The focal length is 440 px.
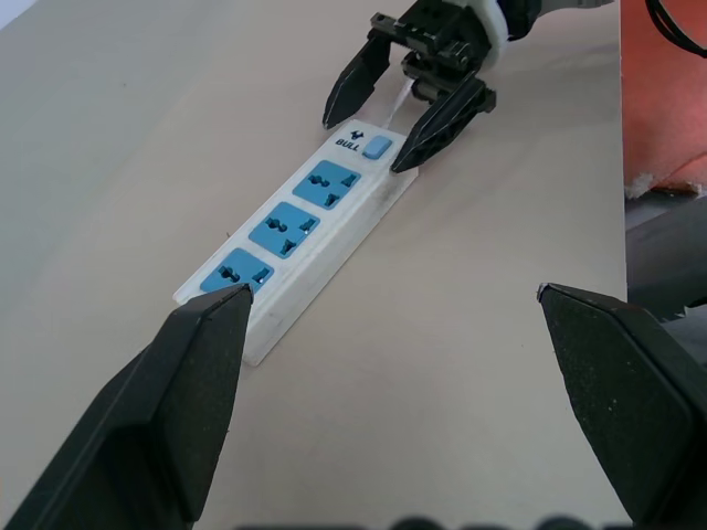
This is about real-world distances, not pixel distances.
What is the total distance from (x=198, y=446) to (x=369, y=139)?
0.244 m

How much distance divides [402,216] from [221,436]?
0.223 metres

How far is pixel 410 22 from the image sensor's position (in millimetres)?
274

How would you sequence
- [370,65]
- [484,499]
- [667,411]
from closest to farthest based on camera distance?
[667,411] → [484,499] → [370,65]

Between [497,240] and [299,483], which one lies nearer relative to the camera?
[299,483]

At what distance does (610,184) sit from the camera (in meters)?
0.274

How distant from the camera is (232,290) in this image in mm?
93

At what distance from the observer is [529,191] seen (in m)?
0.280

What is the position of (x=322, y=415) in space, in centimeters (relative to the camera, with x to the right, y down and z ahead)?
(-1.7, 7.7, 22.6)

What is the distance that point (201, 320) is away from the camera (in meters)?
0.074

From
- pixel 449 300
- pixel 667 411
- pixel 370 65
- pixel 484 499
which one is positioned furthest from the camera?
pixel 370 65

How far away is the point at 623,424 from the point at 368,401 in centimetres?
16.4

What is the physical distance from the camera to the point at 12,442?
0.256m

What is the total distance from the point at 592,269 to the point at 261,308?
0.185 metres

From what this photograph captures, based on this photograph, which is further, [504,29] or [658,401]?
[504,29]

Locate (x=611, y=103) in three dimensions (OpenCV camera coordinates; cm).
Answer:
(18.5, -11.8, 31.1)

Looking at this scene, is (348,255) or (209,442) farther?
(348,255)

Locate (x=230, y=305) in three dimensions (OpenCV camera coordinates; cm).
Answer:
(-2.5, 0.8, 8.8)

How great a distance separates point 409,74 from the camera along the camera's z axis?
0.308 metres

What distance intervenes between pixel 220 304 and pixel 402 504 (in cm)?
15.9

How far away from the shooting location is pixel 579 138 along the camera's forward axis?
0.976 ft

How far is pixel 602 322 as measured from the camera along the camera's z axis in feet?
0.251

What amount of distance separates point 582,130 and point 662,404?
0.947ft
